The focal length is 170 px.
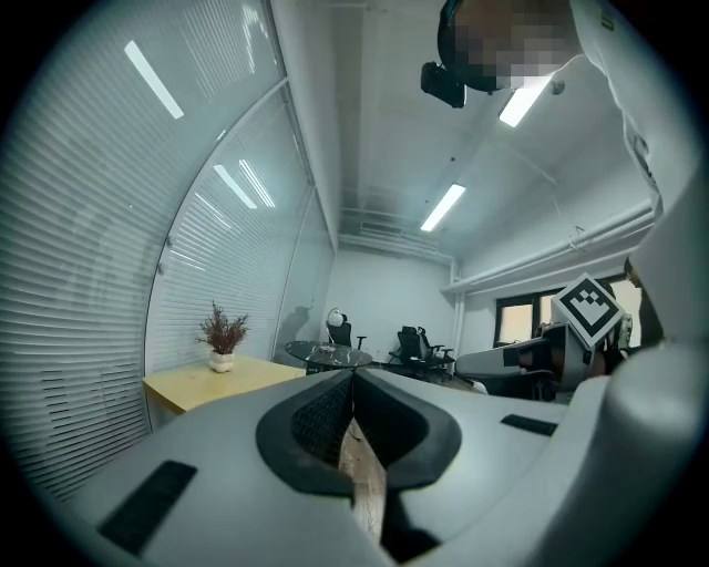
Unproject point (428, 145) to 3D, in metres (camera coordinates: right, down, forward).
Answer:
(1.083, -1.998, 1.879)

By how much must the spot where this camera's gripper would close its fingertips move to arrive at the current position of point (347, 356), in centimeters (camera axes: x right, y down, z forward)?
(-5.5, 57.5, 128.7)

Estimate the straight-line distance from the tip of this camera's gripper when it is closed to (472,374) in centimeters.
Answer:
14.4

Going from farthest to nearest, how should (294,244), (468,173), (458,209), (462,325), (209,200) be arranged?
1. (462,325)
2. (458,209)
3. (468,173)
4. (294,244)
5. (209,200)

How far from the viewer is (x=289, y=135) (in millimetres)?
987

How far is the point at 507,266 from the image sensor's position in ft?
6.532

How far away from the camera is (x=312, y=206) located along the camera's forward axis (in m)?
1.833

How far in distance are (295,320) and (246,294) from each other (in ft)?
3.194

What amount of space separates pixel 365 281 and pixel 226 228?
3296mm

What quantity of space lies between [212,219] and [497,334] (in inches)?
165.91

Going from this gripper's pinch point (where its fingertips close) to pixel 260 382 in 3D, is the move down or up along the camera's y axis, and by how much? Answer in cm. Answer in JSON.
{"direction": "down", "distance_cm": 35.5}

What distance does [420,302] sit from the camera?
3811 millimetres

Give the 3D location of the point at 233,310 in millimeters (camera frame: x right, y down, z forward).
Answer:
(-672, 148, 821)

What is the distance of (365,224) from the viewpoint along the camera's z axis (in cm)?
354.4

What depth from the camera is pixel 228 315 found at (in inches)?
30.94

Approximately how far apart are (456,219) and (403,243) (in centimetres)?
127.5

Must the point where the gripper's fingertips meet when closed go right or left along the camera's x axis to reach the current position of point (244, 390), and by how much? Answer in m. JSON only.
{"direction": "left", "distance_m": 0.402}

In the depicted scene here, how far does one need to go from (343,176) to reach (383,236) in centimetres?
150.2

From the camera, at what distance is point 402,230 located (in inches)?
140.16

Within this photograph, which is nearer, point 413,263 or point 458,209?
point 458,209

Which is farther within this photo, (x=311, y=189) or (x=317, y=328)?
(x=317, y=328)

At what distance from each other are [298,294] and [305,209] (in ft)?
3.026

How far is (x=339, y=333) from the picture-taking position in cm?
294.5

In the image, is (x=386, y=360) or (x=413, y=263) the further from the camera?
(x=413, y=263)

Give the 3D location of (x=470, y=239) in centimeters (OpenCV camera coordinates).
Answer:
(278.9, -106.2, 343.6)

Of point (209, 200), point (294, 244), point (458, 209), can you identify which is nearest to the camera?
point (209, 200)

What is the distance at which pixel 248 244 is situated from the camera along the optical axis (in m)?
0.881
